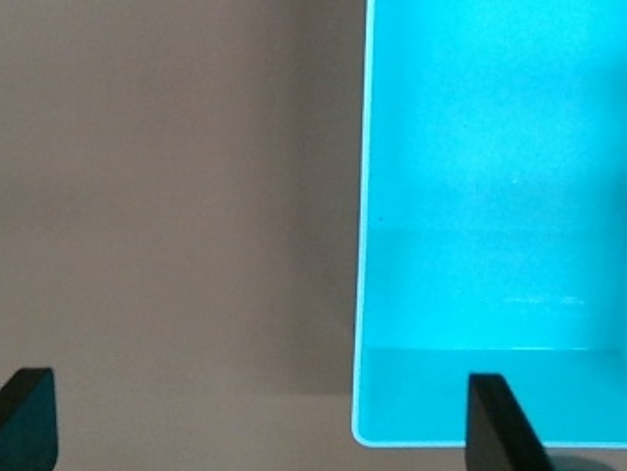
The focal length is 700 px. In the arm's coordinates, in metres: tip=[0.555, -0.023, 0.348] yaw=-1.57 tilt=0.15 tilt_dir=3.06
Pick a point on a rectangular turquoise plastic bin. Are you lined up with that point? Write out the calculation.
Rectangular turquoise plastic bin: at (569, 120)
Where the gripper would land: (299, 88)
Offset right in the image ≈ 0.194 m
Offset up in the image ≈ -0.026 m
Image right, in the arm's axes = (cos(yaw), sin(yaw)) = (cos(-1.57), sin(-1.57)) = (0.001, -1.000)
Image up, in the arm's axes = (-sin(yaw), cos(yaw)) = (1.000, 0.001)
Move = offset right × image right + offset up × image up = 0.194 × (0.001, -1.000) + (-0.026) × (1.000, 0.001) = (-0.026, -0.194) m
Target = tip + move = (0.555, -0.023) + (-0.026, -0.194) = (0.529, -0.217) m
Distance to move = √((-0.026)² + (-0.194)²) = 0.196 m
Lined up (within 0.02 m)? 0.196 ≥ 0.02, so no
